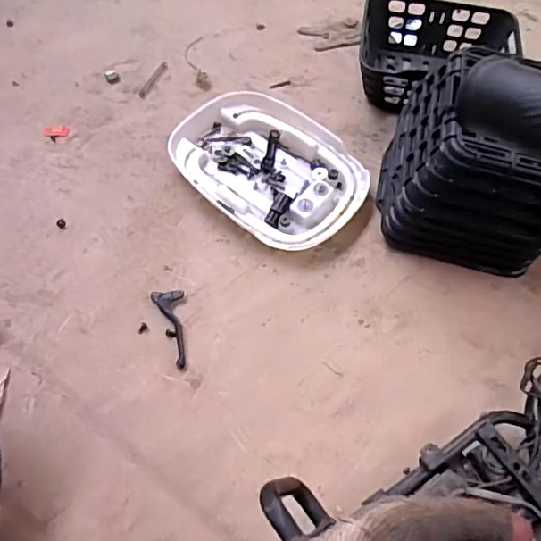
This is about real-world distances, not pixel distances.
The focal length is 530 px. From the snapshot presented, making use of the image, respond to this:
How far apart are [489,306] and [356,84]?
58.7cm

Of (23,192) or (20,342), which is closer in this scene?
(20,342)

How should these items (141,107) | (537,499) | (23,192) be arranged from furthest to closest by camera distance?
1. (141,107)
2. (23,192)
3. (537,499)

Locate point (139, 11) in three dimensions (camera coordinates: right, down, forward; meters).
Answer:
(-0.330, -0.654, 1.330)

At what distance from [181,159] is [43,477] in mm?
584

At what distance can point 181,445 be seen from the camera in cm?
75.6

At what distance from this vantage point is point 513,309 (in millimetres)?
904

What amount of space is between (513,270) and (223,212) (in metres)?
0.53

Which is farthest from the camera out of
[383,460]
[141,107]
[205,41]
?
[205,41]

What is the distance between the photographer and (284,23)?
132.5 cm

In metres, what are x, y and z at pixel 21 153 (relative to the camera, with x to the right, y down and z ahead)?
(-0.494, -0.232, 1.048)

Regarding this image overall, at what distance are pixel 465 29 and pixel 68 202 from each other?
96.1 centimetres

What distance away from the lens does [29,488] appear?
71.6 centimetres

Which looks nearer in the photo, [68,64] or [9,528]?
[9,528]

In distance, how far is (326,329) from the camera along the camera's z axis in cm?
86.1

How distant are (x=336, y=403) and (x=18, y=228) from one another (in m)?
0.64

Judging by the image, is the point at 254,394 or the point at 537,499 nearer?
the point at 537,499

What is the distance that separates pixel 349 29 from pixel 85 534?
1.20 meters

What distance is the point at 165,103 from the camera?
113.0 centimetres

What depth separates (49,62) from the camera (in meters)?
1.21

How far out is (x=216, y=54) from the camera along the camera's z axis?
1.24 meters

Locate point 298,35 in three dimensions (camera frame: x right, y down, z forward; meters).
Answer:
(0.070, -0.583, 1.305)

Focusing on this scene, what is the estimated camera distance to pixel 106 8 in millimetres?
1333
